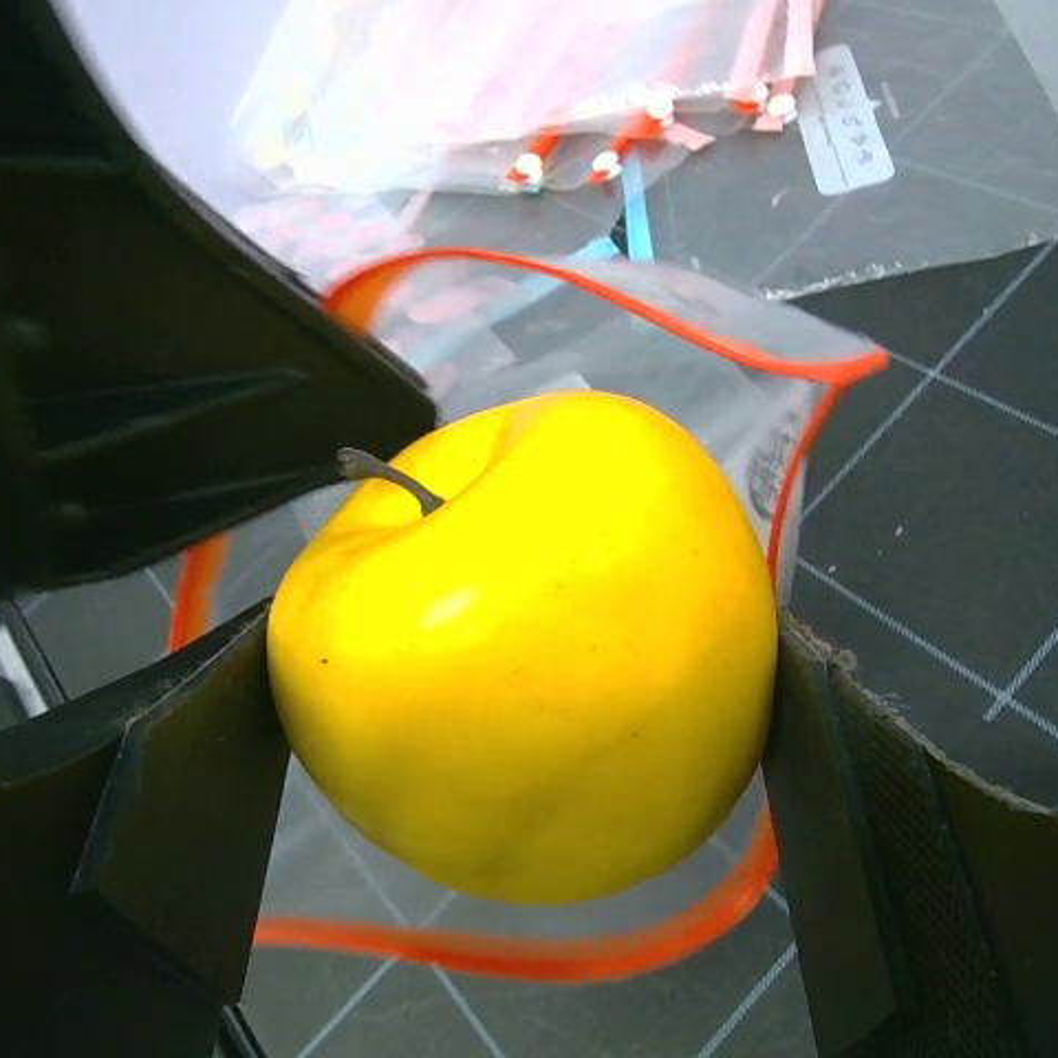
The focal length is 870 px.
**How wide should I open the fingers to get around the yellow fruit near <523, 673>? Answer in m. Number only.**
0.068

**Quick one: depth of the yellow fruit near <523, 673>? Answer in m. Number only.**
0.101

